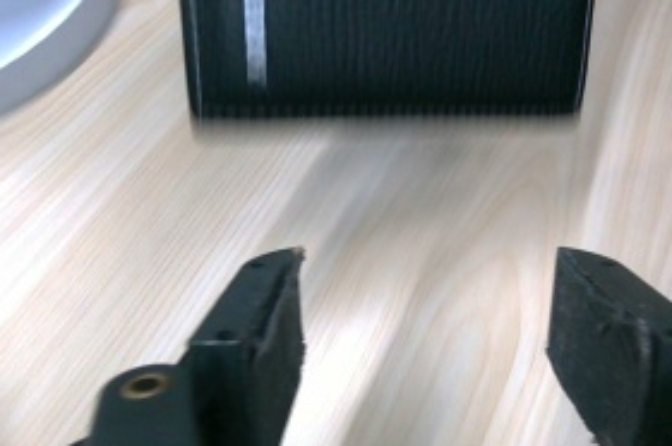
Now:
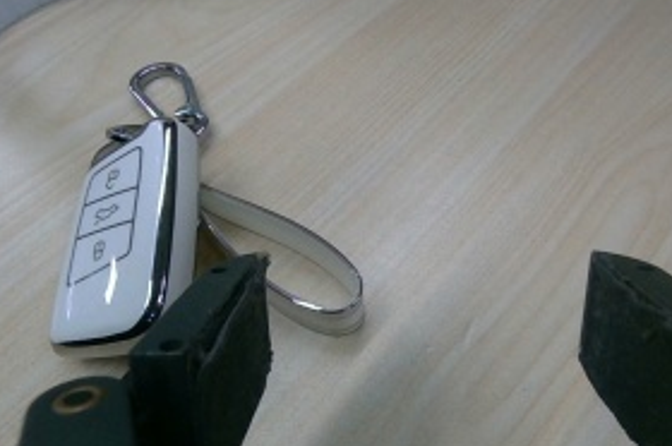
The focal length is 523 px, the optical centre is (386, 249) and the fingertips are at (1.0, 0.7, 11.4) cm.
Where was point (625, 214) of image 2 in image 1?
[460, 360]
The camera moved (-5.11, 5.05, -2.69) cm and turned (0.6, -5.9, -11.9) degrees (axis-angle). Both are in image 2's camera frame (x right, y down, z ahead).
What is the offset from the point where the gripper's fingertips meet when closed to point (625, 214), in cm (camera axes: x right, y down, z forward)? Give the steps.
Same point in image 1: (460, 360)
Lens distortion: small
Corrected for the turn = (460, 360) rotated by (-0.6, 5.9, 11.9) degrees = (490, 387)
Parallax in y = 387 - 214 = 173 px
Pixels from centre = 387 - 249 = 138 px
Depth = (focal length * move down - pixels from centre * move ahead) / parallax = (523 * 5.05 - 138 * (-2.69)) / 173 = (2641.15 - (-371.22)) / 173 = 3012.37 / 173 = 17.4 cm
Right of the camera = (x - centre x) * depth / focal length = (625 - 386) * 17.4 / 523 = 8.0 cm
Down from the camera = (y - centre y) * depth / focal length = (214 - 249) * 17.4 / 523 = -1.2 cm
From the fingertips = (right, down, depth) - fingertips = (8.0, -1.2, 17.4) - (1.0, 0.7, 11.4) = (7.0, -1.9, 6.0) cm
Between the fingers? no
